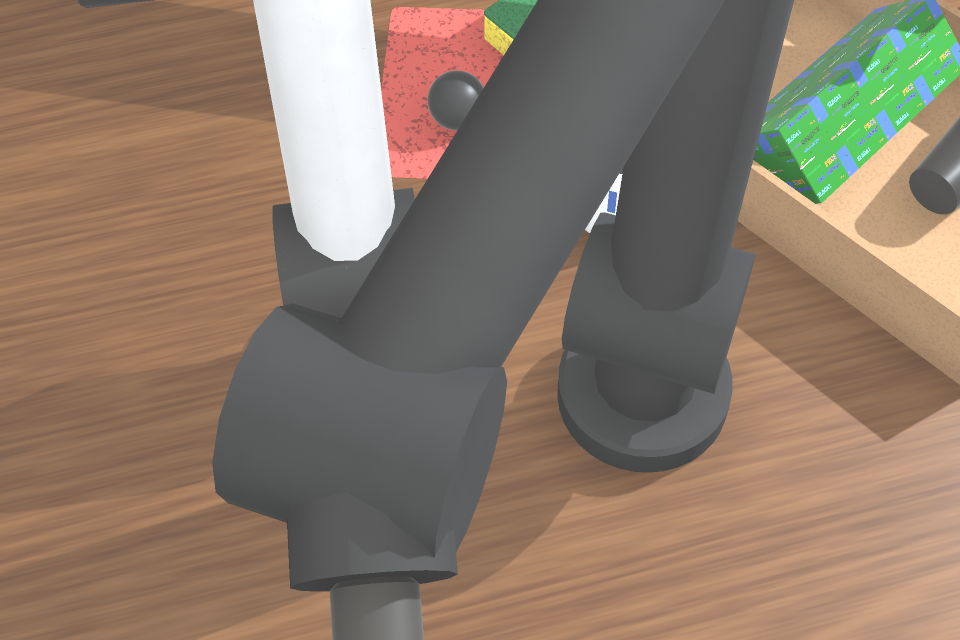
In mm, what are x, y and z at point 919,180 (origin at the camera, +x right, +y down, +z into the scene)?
(367, -117, 1179)

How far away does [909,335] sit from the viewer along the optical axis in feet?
3.706

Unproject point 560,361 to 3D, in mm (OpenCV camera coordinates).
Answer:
(65, 33, 1139)

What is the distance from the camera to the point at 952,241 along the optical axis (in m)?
1.190

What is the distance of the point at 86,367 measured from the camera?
45.00 inches

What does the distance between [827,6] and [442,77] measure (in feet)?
1.256

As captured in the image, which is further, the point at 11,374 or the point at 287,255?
the point at 11,374

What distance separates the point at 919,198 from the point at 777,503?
30.8 cm

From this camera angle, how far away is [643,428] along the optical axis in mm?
1067

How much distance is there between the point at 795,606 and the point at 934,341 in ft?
0.801

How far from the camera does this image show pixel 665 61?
0.668 meters

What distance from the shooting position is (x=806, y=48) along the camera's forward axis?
1.304m

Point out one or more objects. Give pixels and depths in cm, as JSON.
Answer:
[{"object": "ball", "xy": [453, 97], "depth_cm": 122.2}]

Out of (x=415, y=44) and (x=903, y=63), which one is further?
(x=415, y=44)

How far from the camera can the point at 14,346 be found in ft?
3.787

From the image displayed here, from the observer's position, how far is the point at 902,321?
1125mm

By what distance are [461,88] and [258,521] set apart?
414 mm
